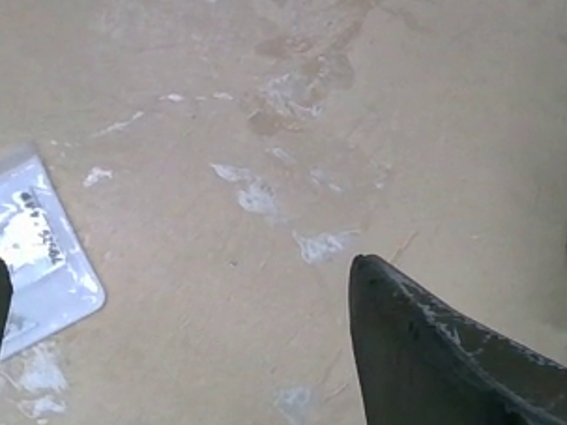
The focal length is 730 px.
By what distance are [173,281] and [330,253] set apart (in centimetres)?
7.3

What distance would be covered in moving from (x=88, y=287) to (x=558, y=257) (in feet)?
0.71

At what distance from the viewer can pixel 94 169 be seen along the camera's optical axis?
0.33m

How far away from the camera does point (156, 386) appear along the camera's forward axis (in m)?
0.32

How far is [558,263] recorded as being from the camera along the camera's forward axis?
0.35 metres

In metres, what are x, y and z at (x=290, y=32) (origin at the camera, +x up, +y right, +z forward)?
(0.087, 0.003, 0.349)

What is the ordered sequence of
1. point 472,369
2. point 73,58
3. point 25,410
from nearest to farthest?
point 472,369 < point 25,410 < point 73,58

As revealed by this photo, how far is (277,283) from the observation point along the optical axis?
1.095 ft

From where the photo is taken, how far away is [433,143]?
352 mm

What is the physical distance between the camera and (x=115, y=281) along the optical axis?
32.4cm

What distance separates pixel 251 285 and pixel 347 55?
119 mm

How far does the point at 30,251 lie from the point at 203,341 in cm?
8.6

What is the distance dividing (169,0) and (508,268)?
0.20 metres

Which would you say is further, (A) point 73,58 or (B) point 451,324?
(A) point 73,58

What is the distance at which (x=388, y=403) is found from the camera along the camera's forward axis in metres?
0.12

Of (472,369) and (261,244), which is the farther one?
(261,244)

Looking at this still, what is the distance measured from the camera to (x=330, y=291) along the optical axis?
33.7 centimetres

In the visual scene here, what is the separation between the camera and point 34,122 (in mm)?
327

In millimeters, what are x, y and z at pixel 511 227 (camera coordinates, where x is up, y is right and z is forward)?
(-6, 106, 352)

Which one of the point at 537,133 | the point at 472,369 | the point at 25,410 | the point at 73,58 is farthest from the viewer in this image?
the point at 537,133

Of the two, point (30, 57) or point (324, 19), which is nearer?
point (30, 57)

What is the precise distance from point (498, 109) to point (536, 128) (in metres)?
0.02

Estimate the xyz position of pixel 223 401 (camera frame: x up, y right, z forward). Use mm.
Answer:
(-82, -27, 325)
